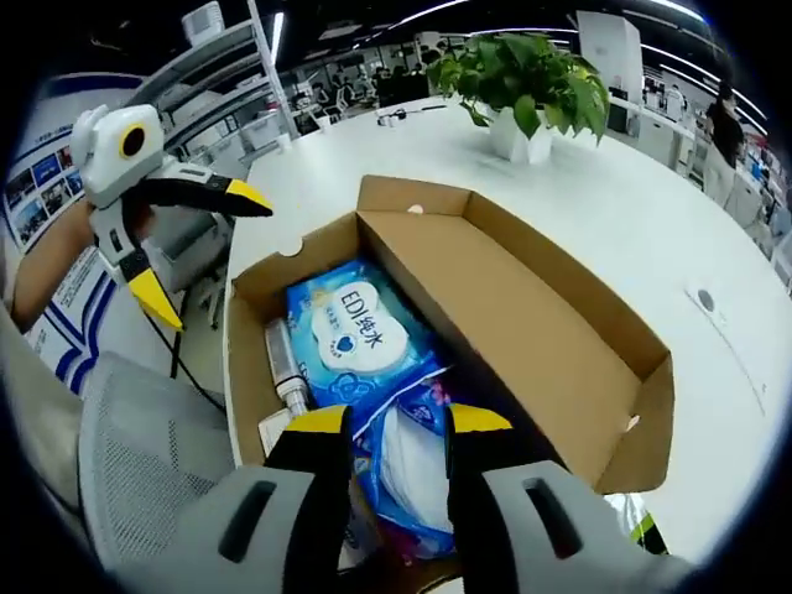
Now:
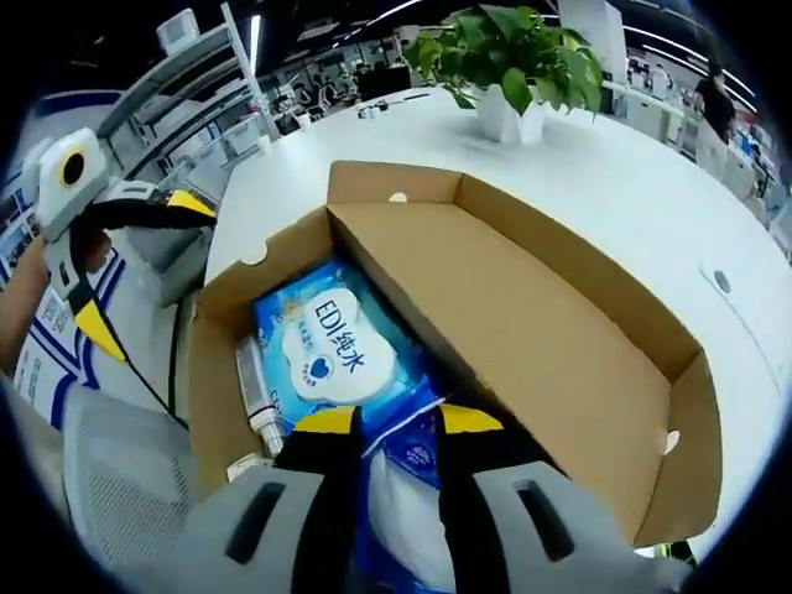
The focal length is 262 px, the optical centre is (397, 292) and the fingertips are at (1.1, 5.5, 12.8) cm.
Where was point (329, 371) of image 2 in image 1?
[353, 347]
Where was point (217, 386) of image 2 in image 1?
[248, 359]
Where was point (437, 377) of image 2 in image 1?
[441, 353]
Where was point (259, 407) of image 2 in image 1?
[286, 377]
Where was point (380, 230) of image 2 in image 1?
[402, 237]
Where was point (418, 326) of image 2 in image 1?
[429, 313]
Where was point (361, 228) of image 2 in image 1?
[387, 233]
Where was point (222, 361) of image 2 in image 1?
[253, 339]
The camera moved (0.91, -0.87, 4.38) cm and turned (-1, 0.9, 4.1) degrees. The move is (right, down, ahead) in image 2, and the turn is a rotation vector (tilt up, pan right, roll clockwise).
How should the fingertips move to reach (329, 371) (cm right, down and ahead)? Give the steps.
Match in image 1: (353, 347)
Lens distortion: too large to triangulate
Depth by eye: about 16.3 cm
Right of the camera: about -4.4 cm
Down from the camera: about 5.2 cm
From the fingertips = (right, down, depth) - fingertips = (-4.4, 5.2, 16.3) - (1.1, 5.5, 12.8) = (-5.5, -0.3, 3.5) cm
Would closing now pinch that exact spot? no
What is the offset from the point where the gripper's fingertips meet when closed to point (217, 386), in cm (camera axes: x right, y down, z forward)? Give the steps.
Match in image 1: (248, 359)
Lens distortion: too large to triangulate
Depth by eye: about 15.6 cm
Right of the camera: about -13.8 cm
Down from the camera: about 7.2 cm
From the fingertips = (right, down, depth) - fingertips = (-13.8, 7.2, 15.6) - (1.1, 5.5, 12.8) = (-14.9, 1.7, 2.8) cm
Would closing now pinch that exact spot? no
